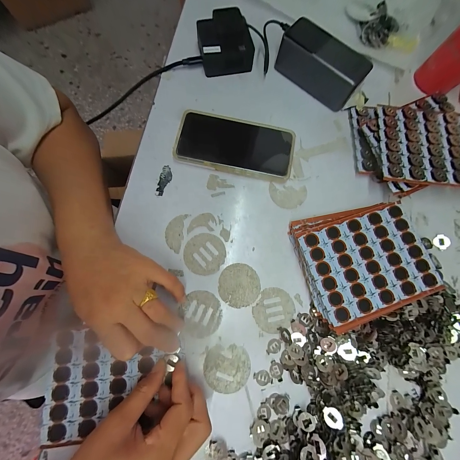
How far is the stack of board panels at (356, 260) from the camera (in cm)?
25.9
